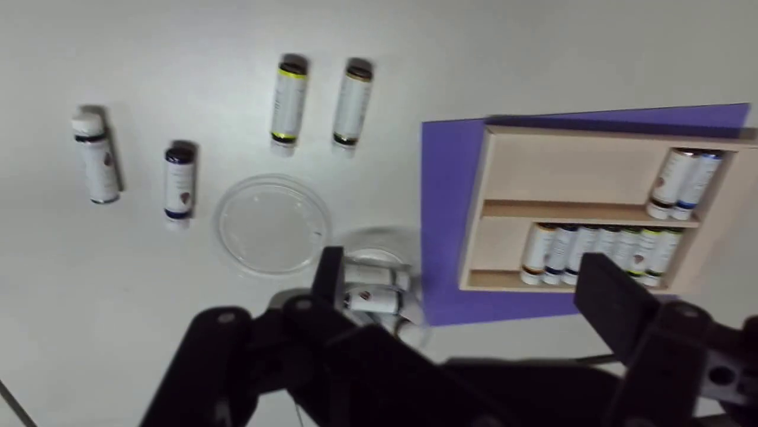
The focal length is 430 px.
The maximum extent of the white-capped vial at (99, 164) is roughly 80 millimeters.
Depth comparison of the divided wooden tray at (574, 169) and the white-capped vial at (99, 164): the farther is the divided wooden tray.
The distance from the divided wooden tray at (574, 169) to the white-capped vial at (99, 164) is 448 millimeters.
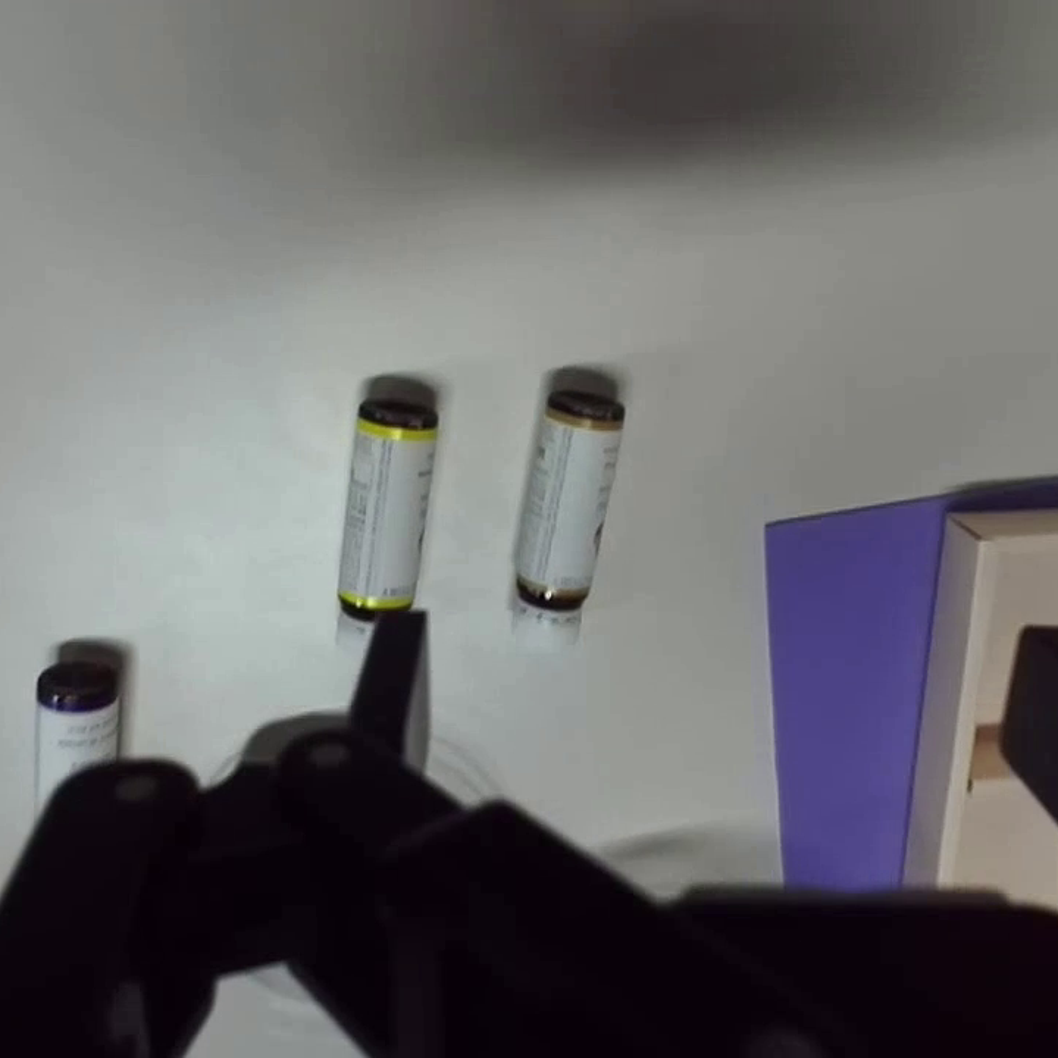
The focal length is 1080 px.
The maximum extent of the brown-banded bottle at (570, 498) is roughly 85 millimeters.
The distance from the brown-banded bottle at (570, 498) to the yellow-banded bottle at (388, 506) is 56 millimeters.
